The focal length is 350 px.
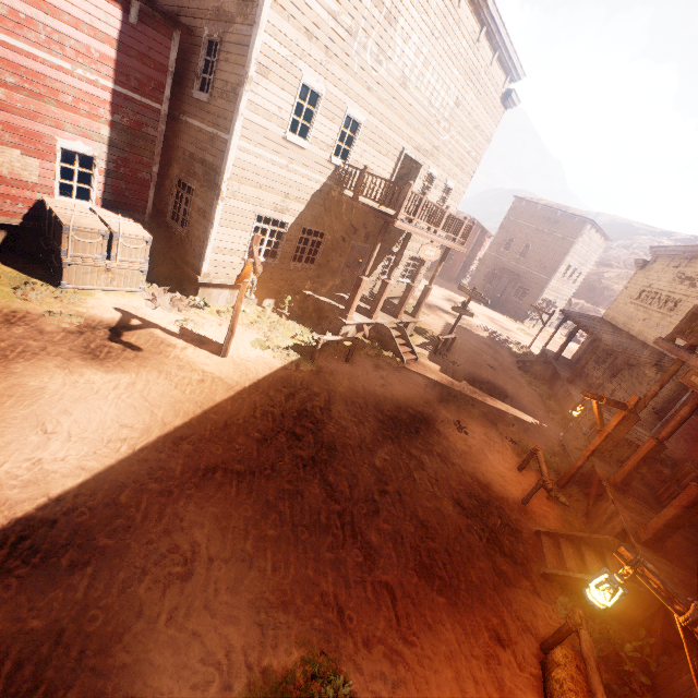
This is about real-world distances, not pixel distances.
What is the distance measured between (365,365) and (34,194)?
10.7 metres

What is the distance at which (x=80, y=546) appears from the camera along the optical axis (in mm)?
4398

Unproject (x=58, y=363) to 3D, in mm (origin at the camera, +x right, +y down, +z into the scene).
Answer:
(-5758, 292, 6914)

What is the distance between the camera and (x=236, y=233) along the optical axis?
11.0 metres

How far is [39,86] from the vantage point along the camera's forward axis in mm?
8445

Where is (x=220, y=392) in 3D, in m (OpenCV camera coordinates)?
(-2.96, 1.00, 8.07)

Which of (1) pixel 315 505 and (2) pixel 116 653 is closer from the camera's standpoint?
(2) pixel 116 653

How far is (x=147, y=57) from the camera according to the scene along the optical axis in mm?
9500

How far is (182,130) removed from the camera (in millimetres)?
10875

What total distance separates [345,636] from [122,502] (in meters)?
3.64

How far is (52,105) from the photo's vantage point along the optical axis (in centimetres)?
876

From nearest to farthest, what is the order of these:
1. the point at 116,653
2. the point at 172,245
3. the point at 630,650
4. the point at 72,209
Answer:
the point at 116,653
the point at 630,650
the point at 72,209
the point at 172,245

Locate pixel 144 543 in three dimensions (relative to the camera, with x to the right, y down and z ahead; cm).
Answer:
(-276, 263, 471)

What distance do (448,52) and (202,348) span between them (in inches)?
550

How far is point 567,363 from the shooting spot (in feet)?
72.1

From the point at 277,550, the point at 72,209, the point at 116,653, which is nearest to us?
the point at 116,653

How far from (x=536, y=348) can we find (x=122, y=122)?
28731 mm

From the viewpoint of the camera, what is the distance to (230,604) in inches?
177

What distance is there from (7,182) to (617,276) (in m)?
71.0

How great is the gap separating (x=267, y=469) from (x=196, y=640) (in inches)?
111

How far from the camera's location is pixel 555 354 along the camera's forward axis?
2125 cm

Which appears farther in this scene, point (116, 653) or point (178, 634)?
point (178, 634)

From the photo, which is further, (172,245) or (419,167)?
(419,167)
